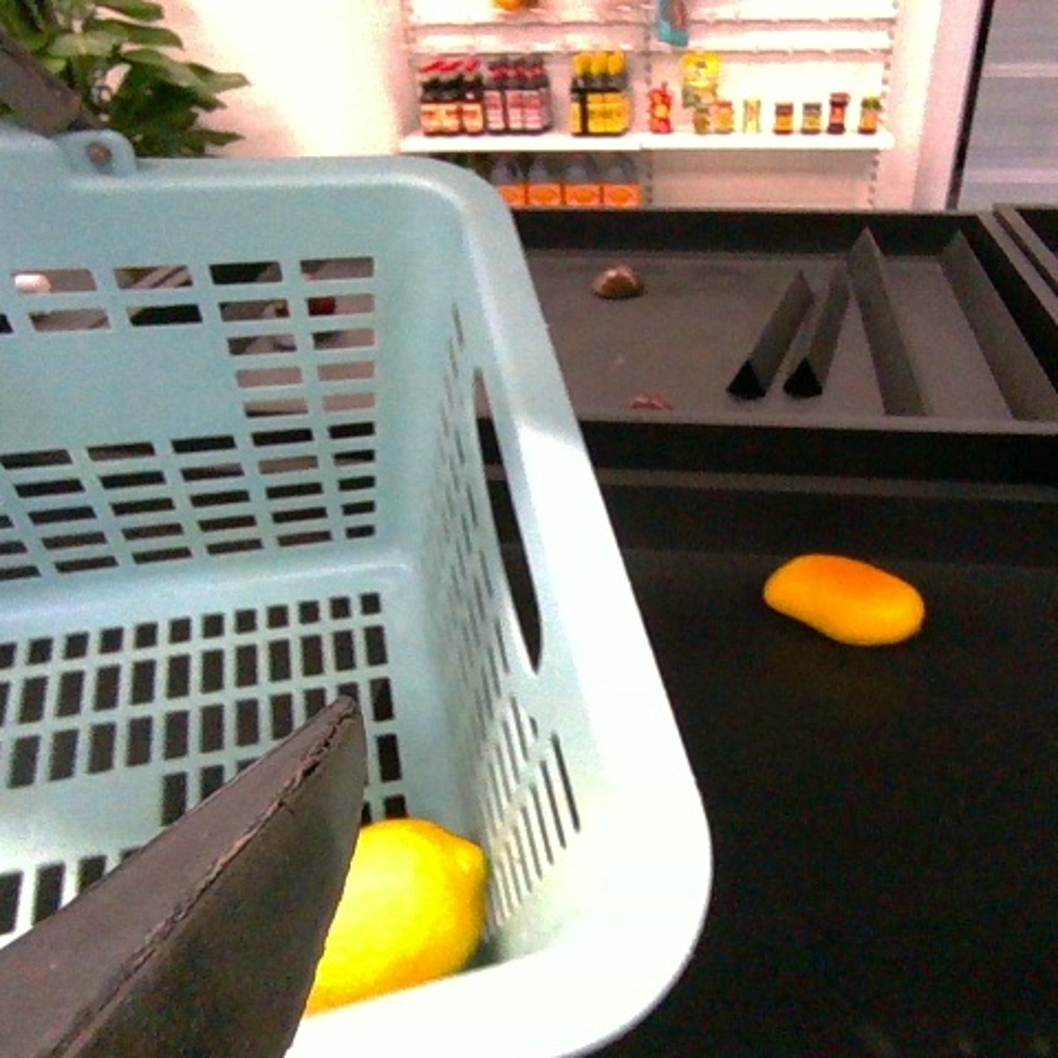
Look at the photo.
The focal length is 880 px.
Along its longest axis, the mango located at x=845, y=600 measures 12.1 cm.
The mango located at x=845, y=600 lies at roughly 66.7 cm from the camera.
